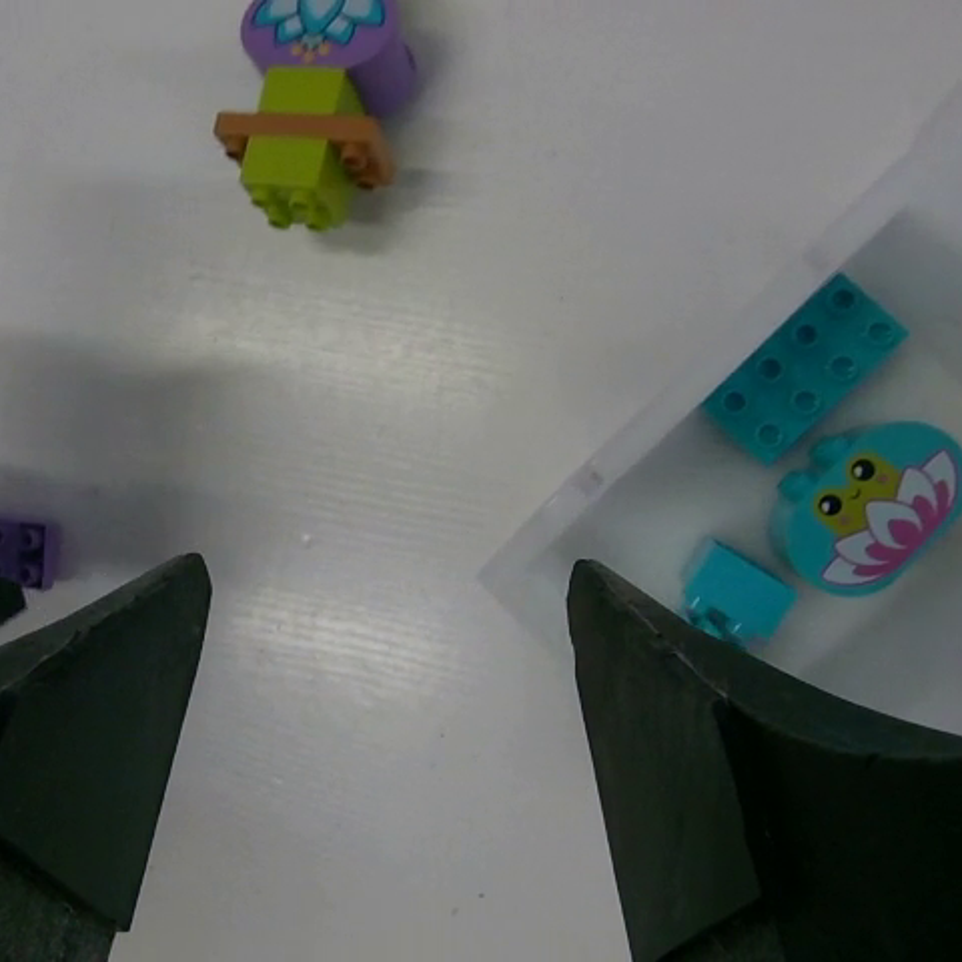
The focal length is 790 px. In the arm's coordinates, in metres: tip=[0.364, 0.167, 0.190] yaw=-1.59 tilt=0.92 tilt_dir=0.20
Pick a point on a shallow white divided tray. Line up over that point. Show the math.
Shallow white divided tray: at (938, 650)
Where the gripper would land: (501, 536)
Error right in the picture: about 0.146 m
Error up in the picture: about -0.041 m
Picture right, in the arm's axes = (cos(yaw), sin(yaw)) = (cos(-1.59), sin(-1.59)) = (-0.019, -1.000)
Picture up, in the arm's axes = (-sin(yaw), cos(yaw)) = (1.000, -0.019)
Move = error right * picture right + error up * picture up = 0.146 * (-0.019, -1.000) + (-0.041) * (1.000, -0.019) = (-0.044, -0.145) m
Target = tip + move = (0.364, 0.167) + (-0.044, -0.145) = (0.320, 0.022) m
Length of the move = sqrt((-0.044)^2 + (-0.145)^2) = 0.152 m
Lined up before moving (within 0.02 m)? 0.152 >= 0.02, so no
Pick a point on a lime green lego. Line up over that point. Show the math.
Lime green lego: at (291, 89)
Where the gripper would land: (501, 536)
Error right in the picture: about -0.077 m
Error up in the picture: about 0.164 m
Picture right, in the arm's axes = (cos(yaw), sin(yaw)) = (cos(-1.59), sin(-1.59)) = (-0.019, -1.000)
Picture up, in the arm's axes = (-sin(yaw), cos(yaw)) = (1.000, -0.019)
Move = error right * picture right + error up * picture up = -0.077 * (-0.019, -1.000) + 0.164 * (1.000, -0.019) = (0.165, 0.074) m
Target = tip + move = (0.364, 0.167) + (0.165, 0.074) = (0.529, 0.241) m
Length of the move = sqrt(0.165^2 + 0.074^2) = 0.181 m
Lined up before moving (within 0.02 m)? 0.181 >= 0.02, so no
